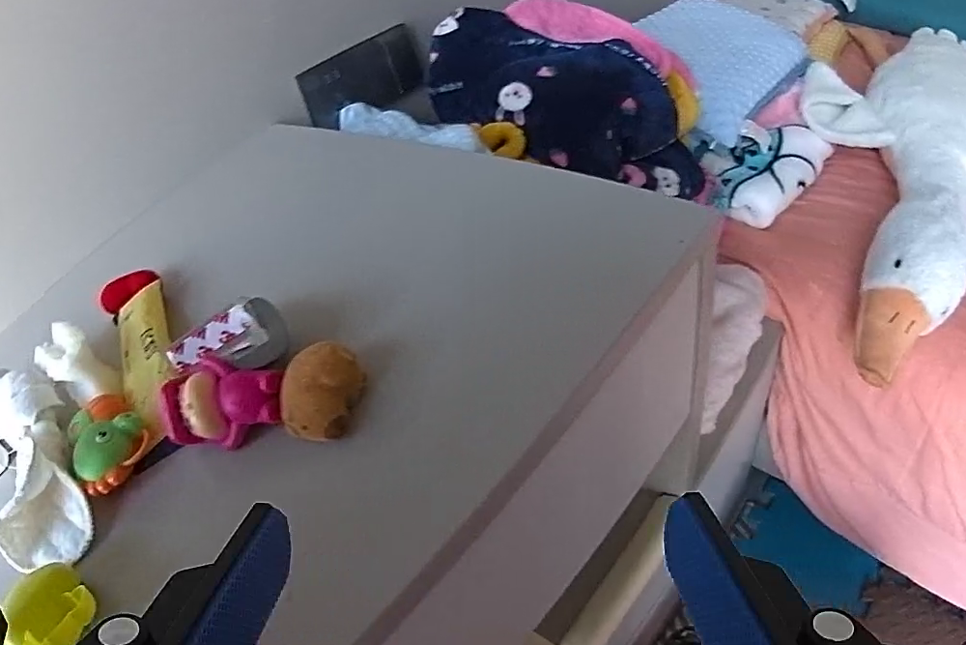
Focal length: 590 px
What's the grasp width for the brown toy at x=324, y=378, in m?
0.034 m
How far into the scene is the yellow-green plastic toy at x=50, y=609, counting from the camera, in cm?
19.6 cm
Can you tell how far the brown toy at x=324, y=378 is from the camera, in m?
0.253 m
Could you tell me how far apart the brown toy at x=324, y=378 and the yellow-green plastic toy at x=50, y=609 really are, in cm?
17.1 cm
